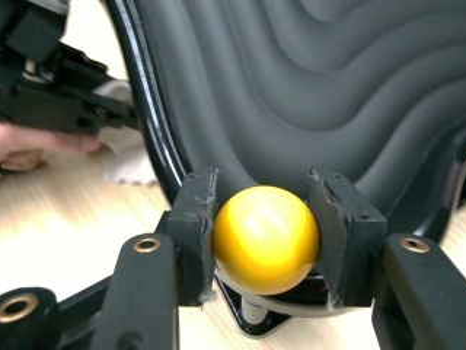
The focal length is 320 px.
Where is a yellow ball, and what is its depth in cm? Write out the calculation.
Location: (264, 231)
Opposite edges: (265, 187), (265, 293)
Apparent size = 293 - 187 = 106 px
Actual size ≈ 3.0 cm
Distance = focal length * actual size / apparent size = 320 * 3.0 / 106 = 9.1 cm
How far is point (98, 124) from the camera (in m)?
0.220
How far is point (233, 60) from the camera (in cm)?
17.7
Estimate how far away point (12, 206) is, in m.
0.257
